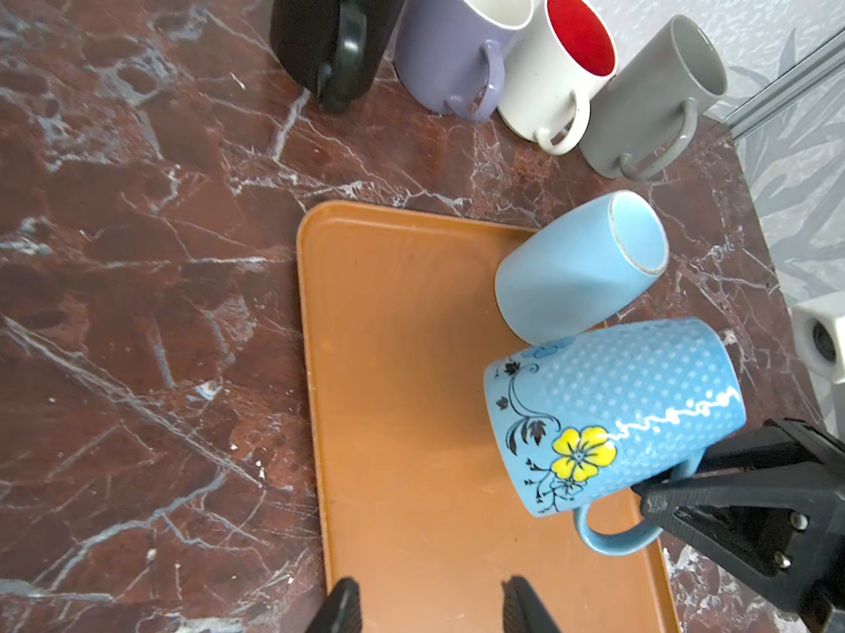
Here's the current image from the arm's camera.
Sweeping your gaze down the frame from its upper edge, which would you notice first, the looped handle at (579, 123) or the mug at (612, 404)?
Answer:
the looped handle
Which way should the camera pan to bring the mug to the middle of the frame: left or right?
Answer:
right
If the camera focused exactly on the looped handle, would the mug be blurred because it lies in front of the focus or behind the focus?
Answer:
in front of the focus
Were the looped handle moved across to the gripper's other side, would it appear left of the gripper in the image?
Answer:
yes
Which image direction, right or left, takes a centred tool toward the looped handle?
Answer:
right
